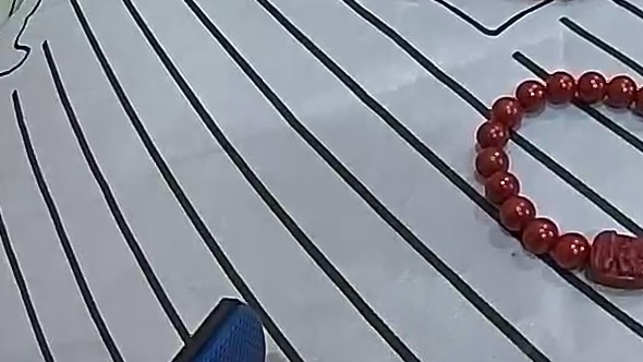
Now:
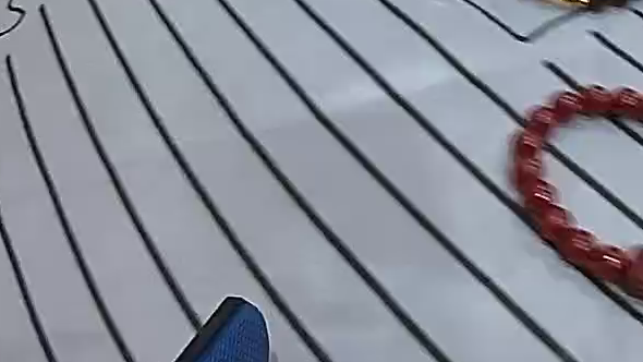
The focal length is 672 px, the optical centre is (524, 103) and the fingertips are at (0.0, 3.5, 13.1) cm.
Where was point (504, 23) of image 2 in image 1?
[473, 18]
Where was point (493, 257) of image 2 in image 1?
[457, 251]
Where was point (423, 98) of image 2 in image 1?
[393, 99]
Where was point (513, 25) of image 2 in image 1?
[483, 19]
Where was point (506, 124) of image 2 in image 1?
[473, 118]
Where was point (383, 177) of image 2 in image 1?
[353, 178]
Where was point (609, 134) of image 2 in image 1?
[577, 120]
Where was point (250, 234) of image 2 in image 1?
[229, 242]
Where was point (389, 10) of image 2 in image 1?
[363, 16]
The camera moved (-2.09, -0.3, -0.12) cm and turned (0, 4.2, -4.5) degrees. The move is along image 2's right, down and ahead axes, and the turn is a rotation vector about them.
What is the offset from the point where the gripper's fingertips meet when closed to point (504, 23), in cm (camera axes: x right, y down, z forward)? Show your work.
Same point in image 1: (473, 18)
Lens distortion: small
With the camera's turn undone = (473, 18) rotated by (0, -4.2, 4.5) degrees = (430, 12)
Parallax in x = 430 - 504 = -74 px
Pixels from centre = 430 - 524 = -94 px
Depth = (focal length * move right - pixels from centre * move ahead) / parallax = (672 * (-2.09) - (-94) * (-0.12)) / (-74) = (-1404.48 - 11.28) / (-74) = -1415.76 / (-74) = 19.1 cm
Right of the camera = (x - centre x) * depth / focal length = (504 - 524) * 19.1 / 672 = -0.6 cm
Down from the camera = (y - centre y) * depth / focal length = (23 - 103) * 19.1 / 672 = -2.3 cm
From the fingertips = (right, down, depth) - fingertips = (-0.6, -2.3, 19.1) - (0.0, 3.5, 13.1) = (-0.6, -5.8, 6.0) cm
Between the fingers? no
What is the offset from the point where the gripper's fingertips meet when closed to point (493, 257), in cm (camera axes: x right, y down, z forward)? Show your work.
Same point in image 1: (457, 251)
Lens distortion: small
With the camera's turn undone = (457, 251) rotated by (0, -4.2, 4.5) degrees = (395, 245)
Parallax in x = 395 - 493 = -98 px
Pixels from centre = 395 - 524 = -129 px
Depth = (focal length * move right - pixels from centre * move ahead) / parallax = (672 * (-2.09) - (-129) * (-0.12)) / (-98) = (-1404.48 - 15.48) / (-98) = -1419.96 / (-98) = 14.5 cm
Right of the camera = (x - centre x) * depth / focal length = (493 - 524) * 14.5 / 672 = -0.7 cm
Down from the camera = (y - centre y) * depth / focal length = (257 - 103) * 14.5 / 672 = 3.3 cm
From the fingertips = (right, down, depth) - fingertips = (-0.7, 3.3, 14.5) - (0.0, 3.5, 13.1) = (-0.7, -0.2, 1.4) cm
Between the fingers? maybe
